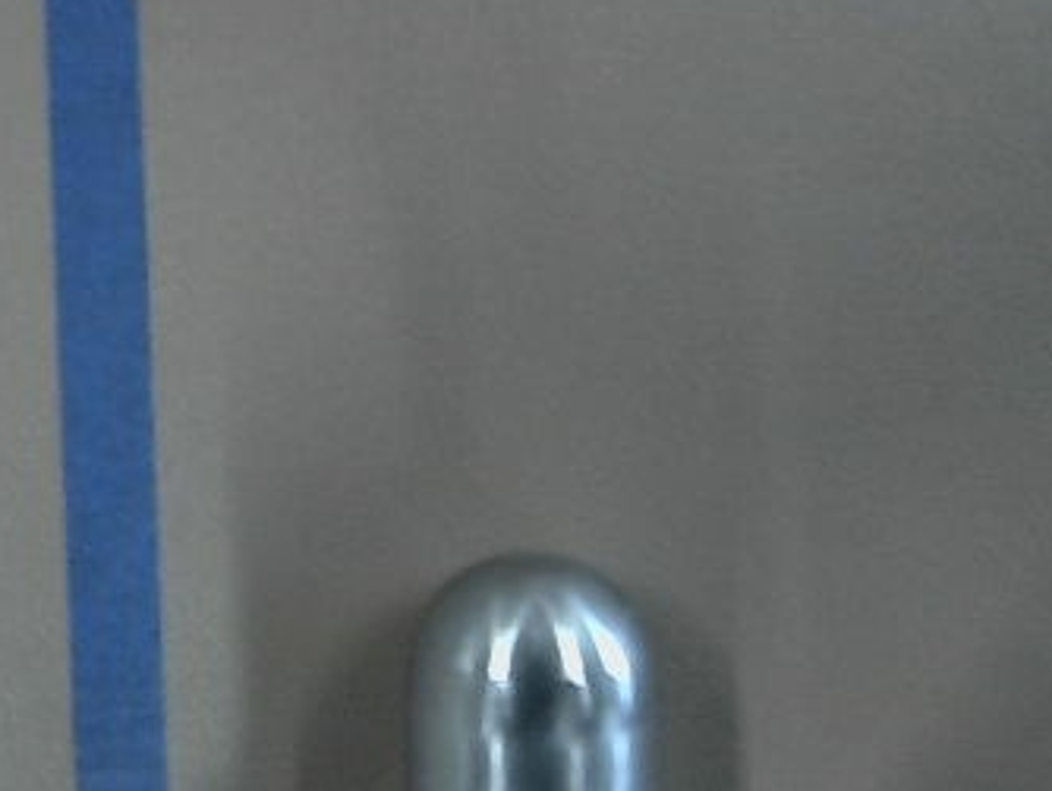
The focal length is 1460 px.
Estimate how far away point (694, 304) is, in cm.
15.4
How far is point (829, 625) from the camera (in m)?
0.155
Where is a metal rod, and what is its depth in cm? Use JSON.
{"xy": [533, 650], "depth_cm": 14.9}
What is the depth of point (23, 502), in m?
0.156
